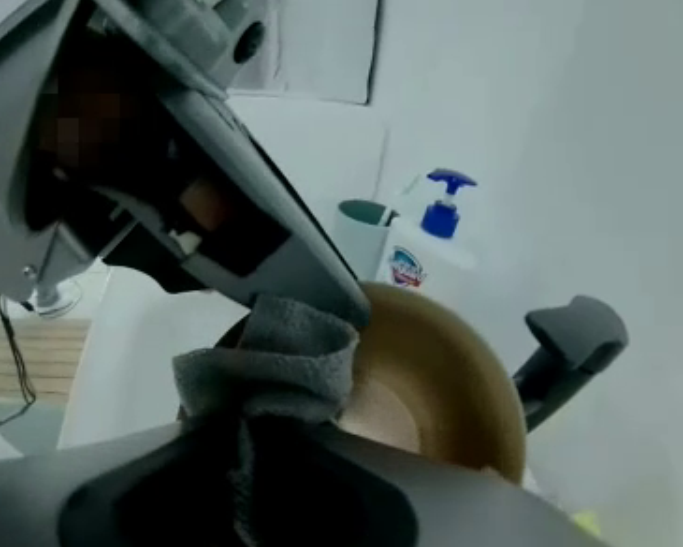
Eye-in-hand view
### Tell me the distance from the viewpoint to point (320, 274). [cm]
10.4

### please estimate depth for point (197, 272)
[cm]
8.6

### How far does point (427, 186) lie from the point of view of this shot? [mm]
412

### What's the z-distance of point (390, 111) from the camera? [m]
0.462

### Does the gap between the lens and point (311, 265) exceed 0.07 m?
Yes.

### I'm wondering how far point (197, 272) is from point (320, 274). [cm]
4.4

